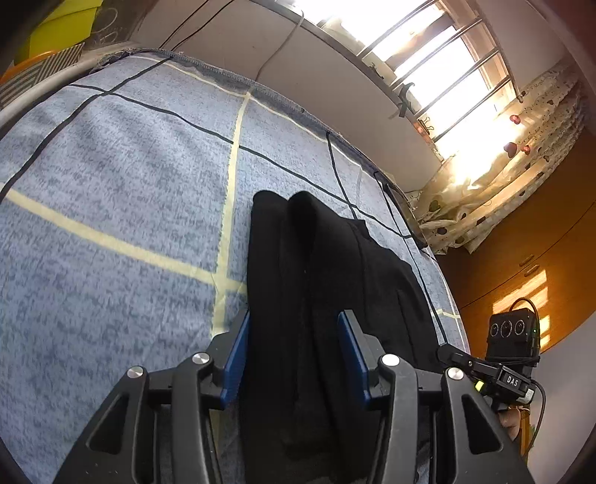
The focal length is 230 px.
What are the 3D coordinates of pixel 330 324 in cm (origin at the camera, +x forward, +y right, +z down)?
(12.3, 2.0, 3.7)

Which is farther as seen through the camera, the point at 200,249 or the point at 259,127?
the point at 259,127

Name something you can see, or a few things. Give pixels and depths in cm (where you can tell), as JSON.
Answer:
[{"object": "blue checked bedcover", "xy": [112, 209], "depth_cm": 9.9}, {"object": "black pants", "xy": [324, 283], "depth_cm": 13.6}, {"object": "curtain", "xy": [495, 175]}]

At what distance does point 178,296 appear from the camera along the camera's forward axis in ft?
0.343

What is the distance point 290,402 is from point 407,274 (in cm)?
18.7

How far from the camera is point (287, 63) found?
416 millimetres

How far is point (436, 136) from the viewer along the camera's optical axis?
62.4 cm

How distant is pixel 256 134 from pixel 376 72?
510 millimetres

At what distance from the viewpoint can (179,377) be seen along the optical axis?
0.063m

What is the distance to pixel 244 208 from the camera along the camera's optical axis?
170mm

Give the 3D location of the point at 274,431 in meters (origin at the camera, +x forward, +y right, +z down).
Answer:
(0.081, -0.009, 0.079)

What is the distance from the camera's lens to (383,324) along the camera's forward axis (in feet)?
0.529

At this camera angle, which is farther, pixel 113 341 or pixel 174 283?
pixel 174 283

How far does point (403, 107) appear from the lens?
52.3 centimetres

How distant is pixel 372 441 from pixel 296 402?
4.9cm

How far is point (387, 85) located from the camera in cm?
47.7

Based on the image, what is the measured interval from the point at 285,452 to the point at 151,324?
0.278 ft

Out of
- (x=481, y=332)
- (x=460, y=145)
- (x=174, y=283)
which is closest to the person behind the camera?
(x=174, y=283)
